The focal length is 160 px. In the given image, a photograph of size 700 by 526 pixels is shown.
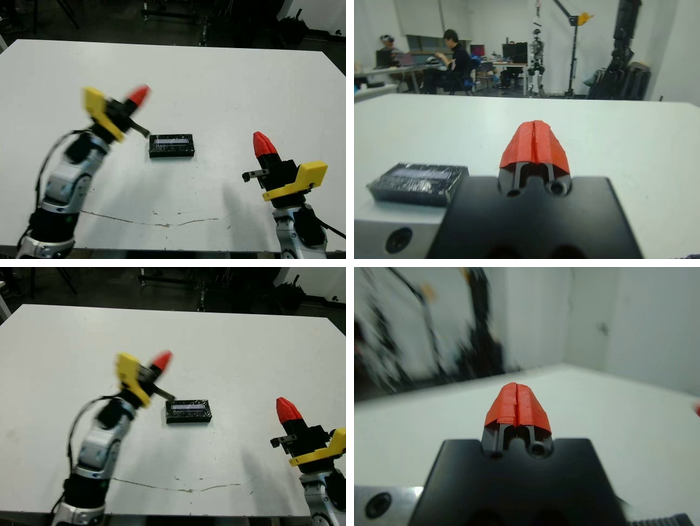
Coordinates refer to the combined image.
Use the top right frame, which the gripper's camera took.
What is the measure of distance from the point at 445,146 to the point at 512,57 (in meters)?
3.511

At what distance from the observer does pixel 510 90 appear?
3.689m

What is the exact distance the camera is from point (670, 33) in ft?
7.230

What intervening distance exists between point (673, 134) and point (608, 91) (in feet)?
6.641

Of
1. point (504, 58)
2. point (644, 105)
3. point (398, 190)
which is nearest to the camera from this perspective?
point (398, 190)

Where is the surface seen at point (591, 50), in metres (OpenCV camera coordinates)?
(1.107, -1.680, 3.000)

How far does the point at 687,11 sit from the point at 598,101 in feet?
8.456

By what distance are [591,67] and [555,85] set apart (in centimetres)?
73.8

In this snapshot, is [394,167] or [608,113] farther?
[608,113]

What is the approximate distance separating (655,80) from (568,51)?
1.541 metres

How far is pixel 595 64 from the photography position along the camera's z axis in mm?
3074

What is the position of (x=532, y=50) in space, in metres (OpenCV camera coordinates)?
(0.008, -1.664, 2.977)

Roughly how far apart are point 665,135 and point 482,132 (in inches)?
17.59

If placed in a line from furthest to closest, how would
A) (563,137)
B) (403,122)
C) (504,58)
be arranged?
(504,58), (403,122), (563,137)

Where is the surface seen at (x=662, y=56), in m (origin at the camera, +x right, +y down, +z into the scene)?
(1.942, -1.247, 2.365)

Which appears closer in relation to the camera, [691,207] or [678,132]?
[691,207]

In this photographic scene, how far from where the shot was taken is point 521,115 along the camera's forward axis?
0.501m

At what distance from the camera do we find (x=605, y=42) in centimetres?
289.1

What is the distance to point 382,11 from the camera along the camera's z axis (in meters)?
2.529

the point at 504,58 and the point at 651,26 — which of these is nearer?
the point at 651,26

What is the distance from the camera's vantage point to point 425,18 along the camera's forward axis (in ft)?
10.361

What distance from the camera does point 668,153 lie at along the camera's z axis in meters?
0.318

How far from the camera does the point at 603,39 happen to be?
288.3 cm
